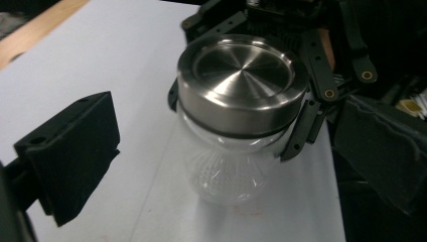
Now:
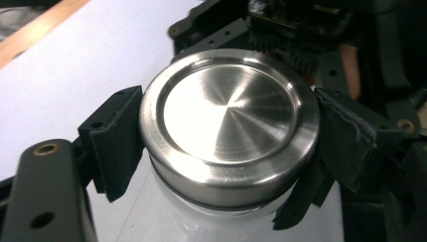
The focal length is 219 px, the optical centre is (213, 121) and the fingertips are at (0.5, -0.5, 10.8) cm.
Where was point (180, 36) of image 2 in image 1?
[191, 28]
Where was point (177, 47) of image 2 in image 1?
[188, 38]
